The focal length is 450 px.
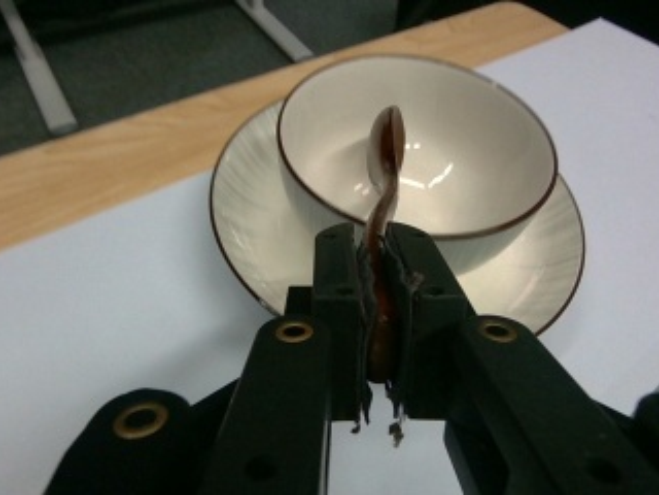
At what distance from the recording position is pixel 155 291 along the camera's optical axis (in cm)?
21.1

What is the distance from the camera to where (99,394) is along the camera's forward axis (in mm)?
181

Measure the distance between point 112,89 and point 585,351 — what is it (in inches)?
56.59

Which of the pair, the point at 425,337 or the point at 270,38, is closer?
the point at 425,337

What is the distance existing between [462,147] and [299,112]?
0.084 meters

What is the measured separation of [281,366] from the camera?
0.211 feet

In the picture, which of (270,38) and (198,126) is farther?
(270,38)

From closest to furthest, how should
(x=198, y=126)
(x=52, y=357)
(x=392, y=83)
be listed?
1. (x=52, y=357)
2. (x=392, y=83)
3. (x=198, y=126)

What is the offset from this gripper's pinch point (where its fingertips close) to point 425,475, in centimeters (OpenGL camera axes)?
(2.8, -8.6, -6.1)

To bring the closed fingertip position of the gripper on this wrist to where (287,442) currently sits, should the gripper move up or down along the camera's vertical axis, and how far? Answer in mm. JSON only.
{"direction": "down", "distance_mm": 20}

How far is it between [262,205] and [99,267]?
85mm

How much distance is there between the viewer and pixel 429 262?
91mm

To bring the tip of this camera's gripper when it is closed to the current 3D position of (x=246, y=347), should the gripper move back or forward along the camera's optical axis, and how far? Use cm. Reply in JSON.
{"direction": "forward", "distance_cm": 8.6}

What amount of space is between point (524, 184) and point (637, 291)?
104mm

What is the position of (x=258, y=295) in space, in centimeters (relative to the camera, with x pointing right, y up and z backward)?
(-2.8, -1.9, -17.5)

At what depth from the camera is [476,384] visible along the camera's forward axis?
6.6 cm

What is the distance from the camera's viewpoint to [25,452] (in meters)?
0.166

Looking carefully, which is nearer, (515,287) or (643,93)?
(515,287)

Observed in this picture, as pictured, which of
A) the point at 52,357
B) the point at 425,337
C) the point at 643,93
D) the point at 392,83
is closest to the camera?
the point at 425,337

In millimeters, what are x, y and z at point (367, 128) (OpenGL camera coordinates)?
(19, 59, -222)

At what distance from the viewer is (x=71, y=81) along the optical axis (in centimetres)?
132.5

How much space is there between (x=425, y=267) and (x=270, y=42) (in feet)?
5.336

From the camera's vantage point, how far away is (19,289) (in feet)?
0.676

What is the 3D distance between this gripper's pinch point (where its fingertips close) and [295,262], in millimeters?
108

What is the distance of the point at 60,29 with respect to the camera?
148.8 centimetres

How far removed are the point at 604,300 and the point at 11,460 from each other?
0.273 metres

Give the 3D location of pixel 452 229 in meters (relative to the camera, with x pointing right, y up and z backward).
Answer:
(0.062, 0.009, -0.228)
